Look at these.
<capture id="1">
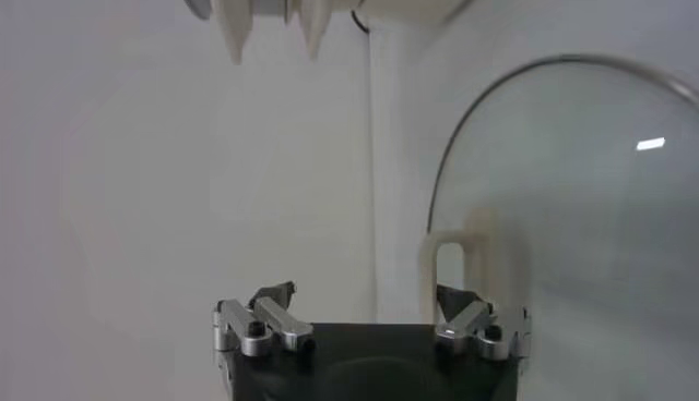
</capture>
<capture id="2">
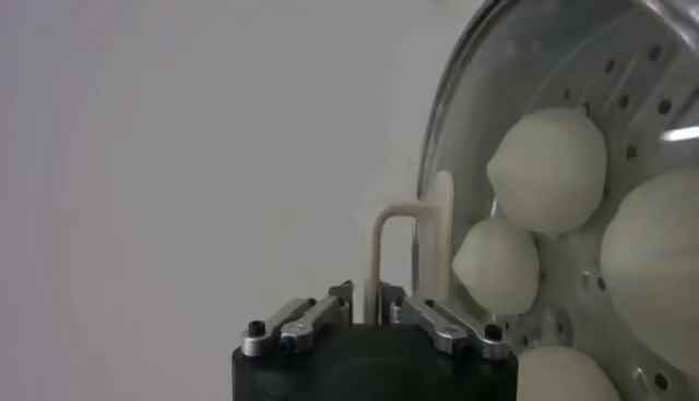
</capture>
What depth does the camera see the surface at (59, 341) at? approx. 21 inches
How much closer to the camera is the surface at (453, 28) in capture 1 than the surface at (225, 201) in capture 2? 8 inches
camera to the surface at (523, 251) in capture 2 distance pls approx. 11 inches
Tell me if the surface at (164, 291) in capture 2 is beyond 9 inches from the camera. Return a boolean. true
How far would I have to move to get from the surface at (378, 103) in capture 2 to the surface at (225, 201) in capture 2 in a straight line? approx. 11 inches
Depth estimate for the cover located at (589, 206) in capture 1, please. approx. 8 inches
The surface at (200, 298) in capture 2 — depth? approx. 21 inches
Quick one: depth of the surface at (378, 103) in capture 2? approx. 21 inches
